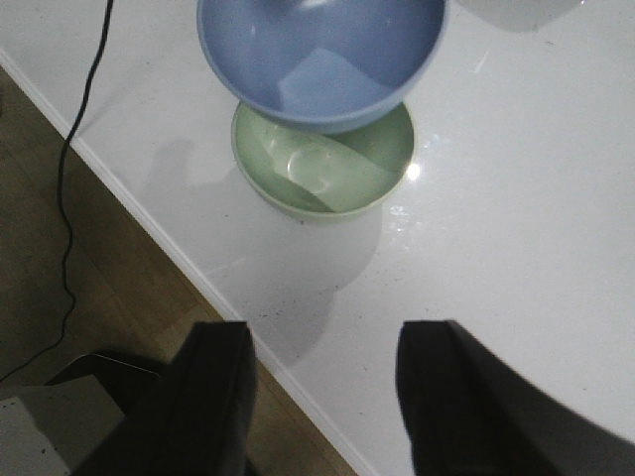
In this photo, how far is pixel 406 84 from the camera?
26.6cm

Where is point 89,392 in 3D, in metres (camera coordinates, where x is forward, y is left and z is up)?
(0.827, 0.377, -0.278)

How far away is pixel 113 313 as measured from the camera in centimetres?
110.2

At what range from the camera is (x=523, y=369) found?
349mm

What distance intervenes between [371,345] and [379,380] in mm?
24

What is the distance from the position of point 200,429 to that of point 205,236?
12.16 inches

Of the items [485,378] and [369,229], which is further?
[369,229]

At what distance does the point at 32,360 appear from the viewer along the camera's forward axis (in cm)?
105.3

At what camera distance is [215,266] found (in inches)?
14.52

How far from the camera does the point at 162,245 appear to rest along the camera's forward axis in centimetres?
37.7

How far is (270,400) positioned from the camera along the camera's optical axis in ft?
3.445

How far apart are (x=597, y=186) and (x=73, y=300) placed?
1063mm

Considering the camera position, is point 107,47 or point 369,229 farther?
point 107,47

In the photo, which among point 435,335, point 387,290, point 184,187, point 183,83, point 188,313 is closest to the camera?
point 435,335

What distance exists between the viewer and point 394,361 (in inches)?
13.64

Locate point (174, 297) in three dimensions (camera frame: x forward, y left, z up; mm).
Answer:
(1122, 321, -161)

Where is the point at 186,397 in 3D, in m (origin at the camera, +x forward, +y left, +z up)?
(0.085, 0.022, -0.030)

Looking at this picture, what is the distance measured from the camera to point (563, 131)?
437 millimetres

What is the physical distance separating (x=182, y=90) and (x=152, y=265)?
792 millimetres

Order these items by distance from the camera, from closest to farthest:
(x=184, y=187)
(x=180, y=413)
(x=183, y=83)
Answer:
(x=180, y=413) → (x=184, y=187) → (x=183, y=83)

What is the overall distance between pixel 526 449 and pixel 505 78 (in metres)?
0.449

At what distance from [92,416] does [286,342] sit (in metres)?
0.577

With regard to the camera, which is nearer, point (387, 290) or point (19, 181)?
point (387, 290)
